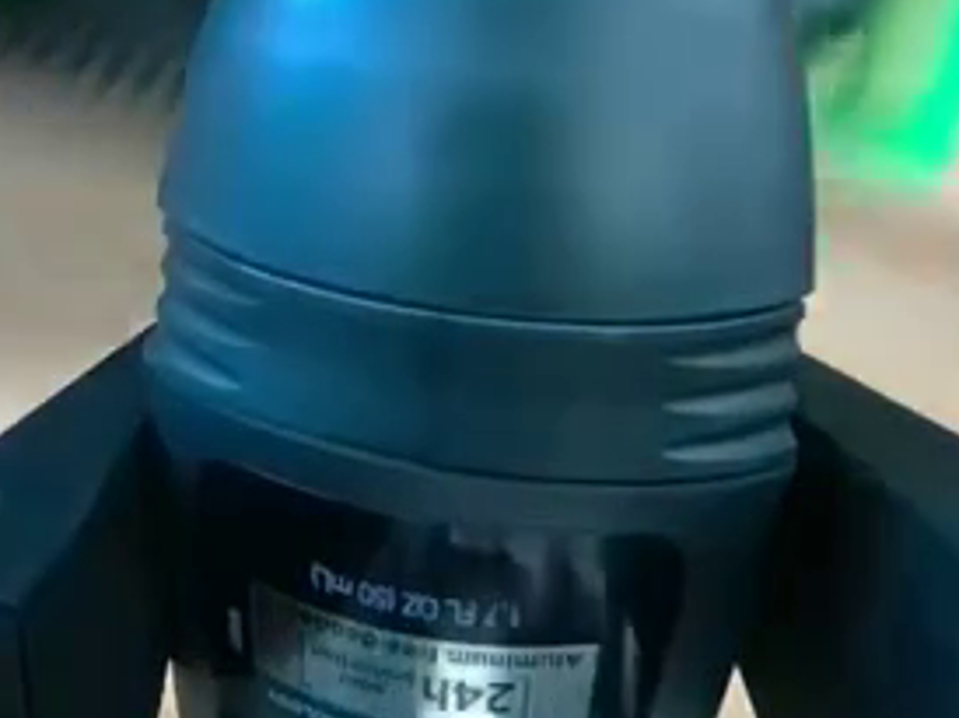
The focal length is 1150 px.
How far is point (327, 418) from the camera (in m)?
0.073
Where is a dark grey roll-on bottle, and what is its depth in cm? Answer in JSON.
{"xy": [488, 187], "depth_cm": 7.0}
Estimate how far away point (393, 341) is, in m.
0.071
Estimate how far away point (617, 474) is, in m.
0.071
